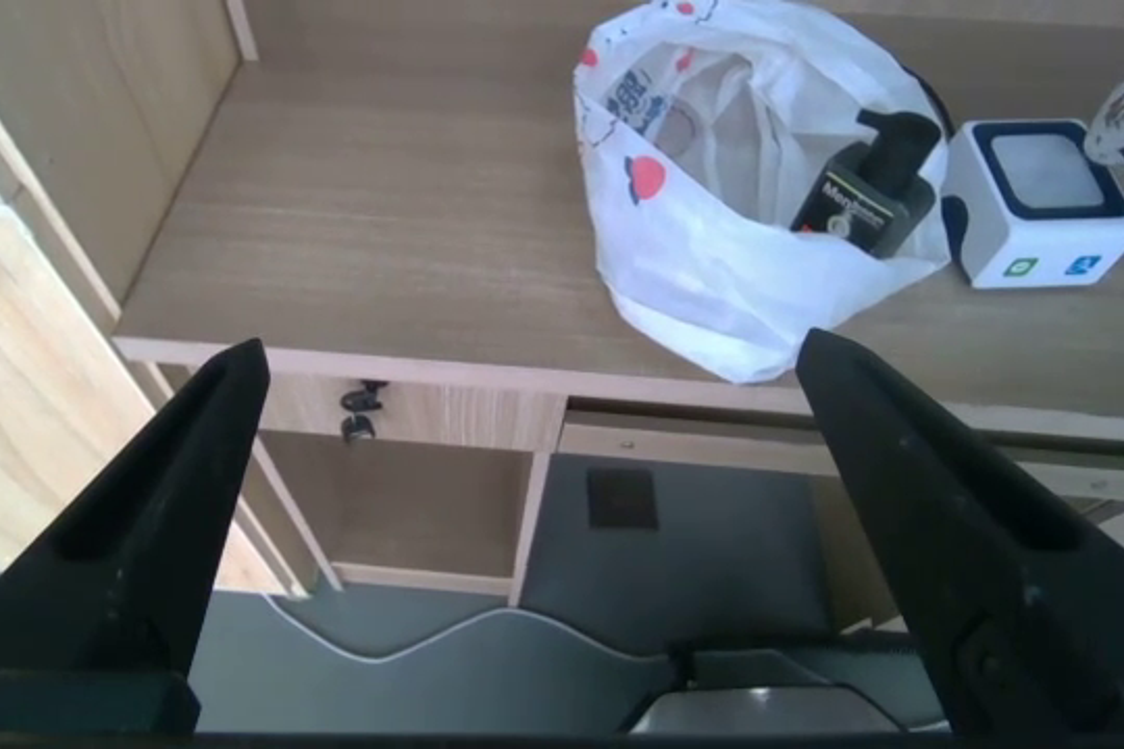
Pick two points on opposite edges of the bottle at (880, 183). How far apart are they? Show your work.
Real size ≈ 6.3 cm
Endpoints: (833, 158), (928, 210)
Size in pixels = √((928 - 833)² + (210 - 158)²) = 108 px
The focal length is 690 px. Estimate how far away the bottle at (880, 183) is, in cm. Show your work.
Distance from the camera = focal length · real size / size in pixels = 690 · 6.3 / 108 = 40.2 cm
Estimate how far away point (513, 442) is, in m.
0.572
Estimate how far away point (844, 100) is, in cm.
54.6
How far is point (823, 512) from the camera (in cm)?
111.6
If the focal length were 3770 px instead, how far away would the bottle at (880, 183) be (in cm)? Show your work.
Distance from the camera = focal length · real size / size in pixels = 3770 · 6.3 / 108 = 219.9 cm
